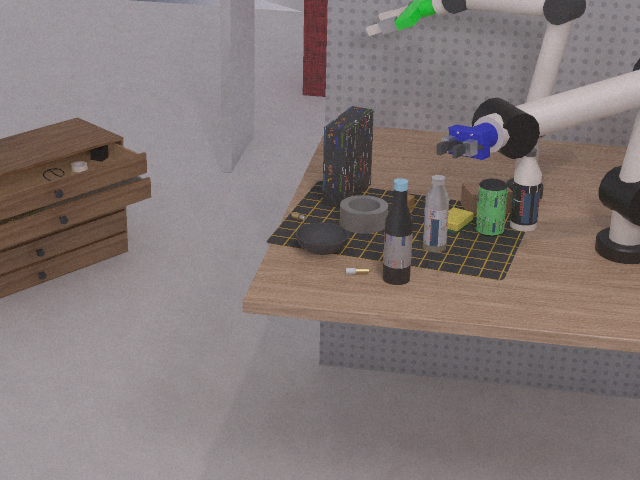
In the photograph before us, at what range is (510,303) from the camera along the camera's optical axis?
2.853 m

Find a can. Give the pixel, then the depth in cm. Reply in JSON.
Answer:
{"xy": [491, 207], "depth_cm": 311.7}

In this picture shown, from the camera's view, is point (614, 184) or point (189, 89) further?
point (189, 89)

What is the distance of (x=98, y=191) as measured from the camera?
15.275ft

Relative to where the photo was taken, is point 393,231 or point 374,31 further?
point 374,31

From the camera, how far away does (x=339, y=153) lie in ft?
10.577

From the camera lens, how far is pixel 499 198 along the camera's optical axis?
310.9cm

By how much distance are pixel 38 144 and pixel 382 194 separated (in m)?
1.664

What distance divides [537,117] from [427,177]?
0.620m

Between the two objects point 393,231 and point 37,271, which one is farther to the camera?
point 37,271

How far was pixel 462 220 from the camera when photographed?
317.1 centimetres

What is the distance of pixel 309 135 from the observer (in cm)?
593.9

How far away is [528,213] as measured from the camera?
3.163 m

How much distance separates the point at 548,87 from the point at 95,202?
180.2 centimetres

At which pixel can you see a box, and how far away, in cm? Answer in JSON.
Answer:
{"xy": [347, 155], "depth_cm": 322.5}

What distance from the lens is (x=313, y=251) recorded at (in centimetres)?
301.8

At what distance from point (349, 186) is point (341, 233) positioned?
224 mm

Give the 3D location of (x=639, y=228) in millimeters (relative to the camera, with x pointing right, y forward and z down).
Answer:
(716, 3029, -26)

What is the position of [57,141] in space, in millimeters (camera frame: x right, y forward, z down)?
(-896, 4613, -336)
